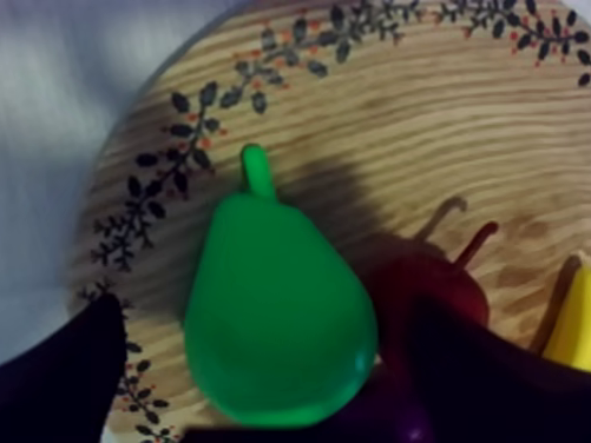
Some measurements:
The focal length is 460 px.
Input: What's the camera's distance to the point at (x=411, y=198)? Roughly is fine.
Output: The camera depth at the point at (x=411, y=198) is 7 inches.
Input: How far are the point at (x=133, y=367) and the point at (x=310, y=330) from each other? Roughly is fine.
Output: In the real scene, the point at (x=133, y=367) and the point at (x=310, y=330) are separated by 4 inches, point to point.
Input: Distance of the point at (x=208, y=31) from the lens? Roughly is fine.
Output: In this image, the depth of the point at (x=208, y=31) is roughly 6 inches.
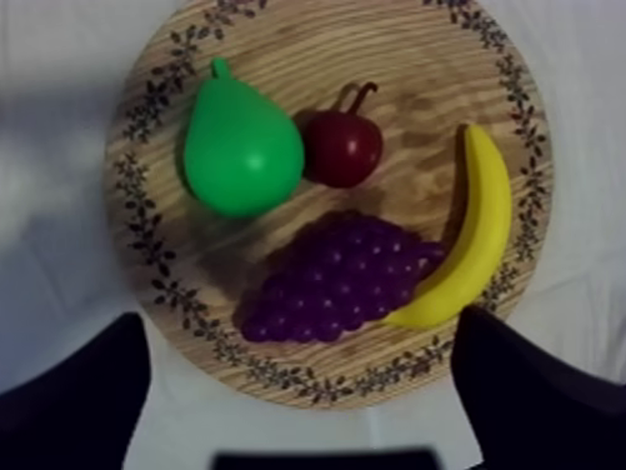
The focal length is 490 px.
Input: What's the camera's distance to the point at (x=224, y=300)? Roughly is fine.
Output: The camera depth at the point at (x=224, y=300) is 13 inches.
Input: How far are the point at (x=224, y=300) and the point at (x=377, y=240) from each other? Roughly is fine.
Output: In the real scene, the point at (x=224, y=300) and the point at (x=377, y=240) are separated by 4 inches, point to point.
Input: Distance of the point at (x=263, y=23) from the lens? Roughly is fine.
Output: In this image, the depth of the point at (x=263, y=23) is roughly 12 inches.
